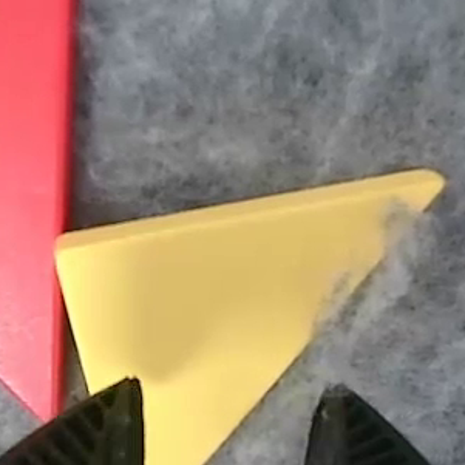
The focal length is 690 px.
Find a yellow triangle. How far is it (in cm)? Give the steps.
Location: (200, 303)
Opposite edges: (128, 222), (290, 362)
Size in pixels = √((290 − 128)² + (362 − 222)²) = 214 px
True size ≈ 4.2 cm
Distance from the camera = focal length × true size ÷ size in pixels = 690 × 4.2 ÷ 214 = 13.5 cm
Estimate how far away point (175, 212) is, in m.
0.134
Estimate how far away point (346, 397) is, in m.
0.123
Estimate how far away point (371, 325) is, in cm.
13.9
